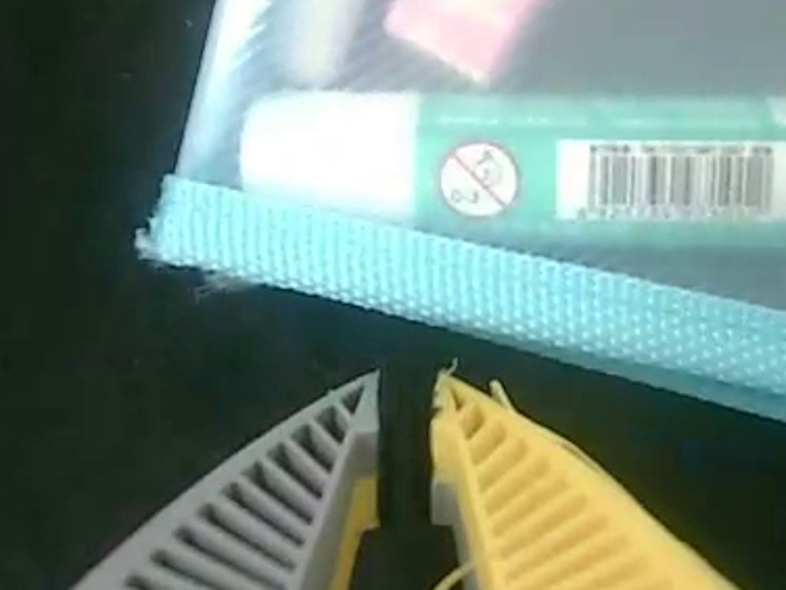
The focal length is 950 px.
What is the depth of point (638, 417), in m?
0.14
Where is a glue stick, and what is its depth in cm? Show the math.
Pixel: (611, 170)
Edges: (579, 245), (580, 99)
Size in pixels = √((580 - 579)² + (245 - 99)²) = 146 px
Actual size ≈ 2.0 cm
Distance from the camera = focal length × actual size / size in pixels = 950 × 2.0 / 146 = 13.0 cm
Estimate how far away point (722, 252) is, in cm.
12.5
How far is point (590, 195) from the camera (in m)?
0.12
